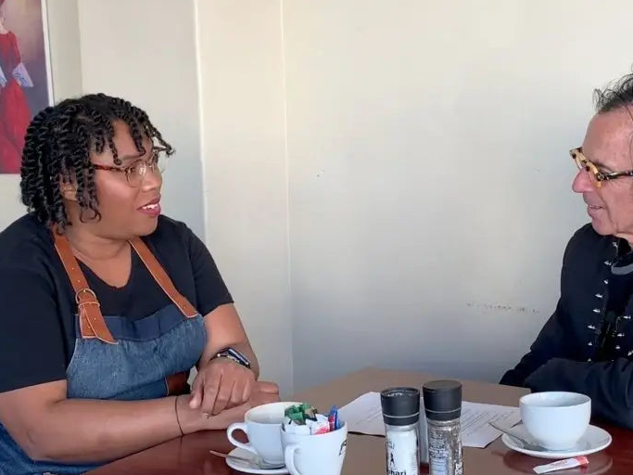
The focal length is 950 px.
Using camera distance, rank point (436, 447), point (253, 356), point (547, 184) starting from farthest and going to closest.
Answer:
point (547, 184)
point (253, 356)
point (436, 447)

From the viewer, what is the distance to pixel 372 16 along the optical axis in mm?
2787

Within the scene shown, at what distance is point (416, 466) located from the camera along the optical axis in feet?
4.11

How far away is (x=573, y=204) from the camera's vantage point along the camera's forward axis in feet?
8.12

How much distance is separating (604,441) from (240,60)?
1.73 m

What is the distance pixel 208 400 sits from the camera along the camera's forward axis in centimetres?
170

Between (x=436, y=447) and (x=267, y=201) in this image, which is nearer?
(x=436, y=447)

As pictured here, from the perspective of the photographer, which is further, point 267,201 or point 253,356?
point 267,201

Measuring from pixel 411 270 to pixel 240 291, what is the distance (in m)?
0.52

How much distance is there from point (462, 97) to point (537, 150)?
0.89 ft

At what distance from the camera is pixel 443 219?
8.98ft

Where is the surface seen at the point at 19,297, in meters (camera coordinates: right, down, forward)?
(-0.53, 0.11, 1.77)

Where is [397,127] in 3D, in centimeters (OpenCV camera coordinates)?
(24, -32, 278)

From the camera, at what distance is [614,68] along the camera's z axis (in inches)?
93.2

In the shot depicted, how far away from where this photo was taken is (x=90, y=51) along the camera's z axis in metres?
2.91

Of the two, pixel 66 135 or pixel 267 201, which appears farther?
pixel 267 201

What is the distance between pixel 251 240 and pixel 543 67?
101 centimetres

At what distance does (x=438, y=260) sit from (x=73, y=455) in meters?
1.34

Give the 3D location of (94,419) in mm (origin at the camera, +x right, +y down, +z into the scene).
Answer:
(-385, 316, 1698)

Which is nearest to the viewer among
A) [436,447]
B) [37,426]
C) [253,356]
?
[436,447]

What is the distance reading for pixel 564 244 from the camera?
8.23ft

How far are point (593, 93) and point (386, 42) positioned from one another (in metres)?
0.66

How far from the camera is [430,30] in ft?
8.79
